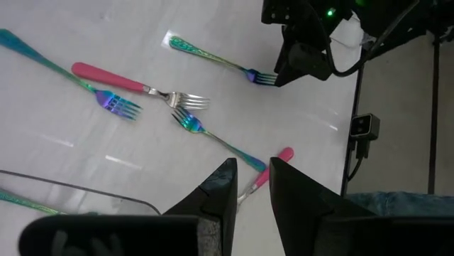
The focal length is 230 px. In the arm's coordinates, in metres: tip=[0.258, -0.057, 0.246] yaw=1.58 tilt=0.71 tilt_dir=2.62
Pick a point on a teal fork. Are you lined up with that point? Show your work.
Teal fork: at (21, 201)
Going straight down, the gripper lands at: (168, 182)
Offset right in the image ≈ -0.166 m
Offset up in the image ≈ -0.021 m
Image right, in the arm's axes = (cos(yaw), sin(yaw)) = (cos(1.58), sin(1.58)) = (-0.009, 1.000)
Image up, in the arm's axes = (-sin(yaw), cos(yaw)) = (-1.000, -0.009)
Move = offset right × image right + offset up × image up = -0.166 × (-0.009, 1.000) + (-0.021) × (-1.000, -0.009) = (0.022, -0.166) m
New position = tip + move = (0.258, -0.057) + (0.022, -0.166) = (0.280, -0.223) m
Distance to move = √(0.022² + (-0.166)²) = 0.167 m
Lined up (within 0.02 m)? 0.167 ≥ 0.02, so no
